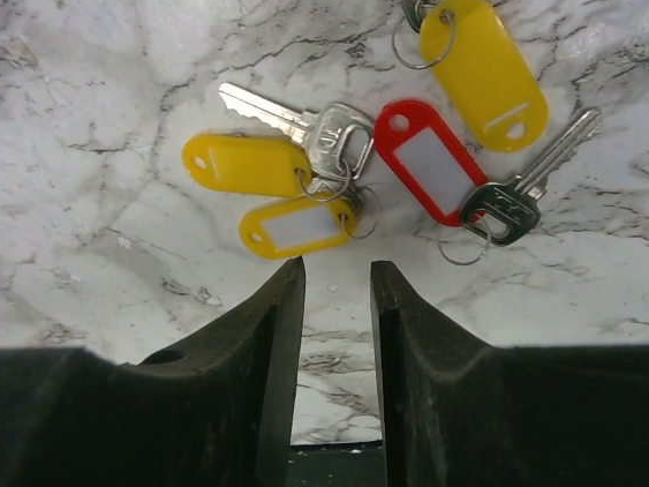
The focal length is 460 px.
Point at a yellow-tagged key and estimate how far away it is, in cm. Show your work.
Pixel: (485, 76)
Opposite edges: (440, 4), (527, 144)
Size in the image = √((527 − 440)² + (144 − 4)²) = 165 px
Physical size ≈ 4.8 cm
Distance = focal length × physical size / size in the image = 460 × 4.8 / 165 = 13.4 cm
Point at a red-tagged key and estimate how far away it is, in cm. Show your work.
Pixel: (416, 143)
Opposite edges: (386, 106), (464, 201)
Size in the image = √((464 − 386)² + (201 − 106)²) = 123 px
Physical size ≈ 4.0 cm
Distance = focal length × physical size / size in the image = 460 × 4.0 / 123 = 15.0 cm
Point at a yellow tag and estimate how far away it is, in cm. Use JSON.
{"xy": [299, 226], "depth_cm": 16.9}
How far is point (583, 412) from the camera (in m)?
0.03
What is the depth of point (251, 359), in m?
0.07
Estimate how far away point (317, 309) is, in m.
0.19
